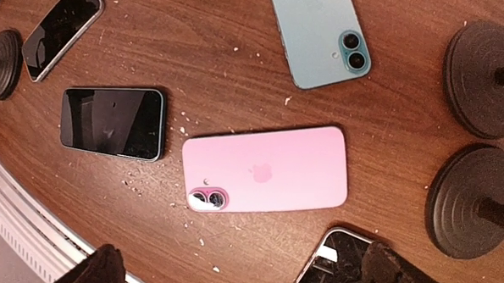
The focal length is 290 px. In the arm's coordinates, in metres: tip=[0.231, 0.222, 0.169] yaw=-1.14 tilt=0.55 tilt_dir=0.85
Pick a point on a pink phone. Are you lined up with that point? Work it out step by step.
Pink phone: at (290, 170)
Going straight down, the gripper lands at: (284, 186)
Error right in the picture ≈ 0.005 m
Error up in the picture ≈ 0.013 m
Picture right, in the arm's axes = (cos(yaw), sin(yaw)) = (cos(-1.14), sin(-1.14)) = (0.418, -0.909)
Picture up, in the arm's axes = (-sin(yaw), cos(yaw)) = (0.909, 0.418)
Move = error right · picture right + error up · picture up = 0.005 · (0.418, -0.909) + 0.013 · (0.909, 0.418) = (0.014, 0.001) m
Target = tip + move = (0.231, 0.222) + (0.014, 0.001) = (0.245, 0.223) m
Length of the move = √(0.014² + 0.001²) = 0.014 m
Lined up (within 0.02 m)? 0.014 < 0.02, so yes
